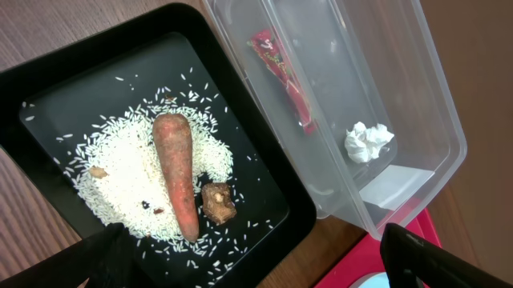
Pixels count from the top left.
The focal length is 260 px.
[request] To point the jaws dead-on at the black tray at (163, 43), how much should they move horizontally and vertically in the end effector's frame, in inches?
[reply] Left by 3.8 in, up by 1.9 in.
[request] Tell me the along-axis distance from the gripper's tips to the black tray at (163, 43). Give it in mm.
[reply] 213 mm.
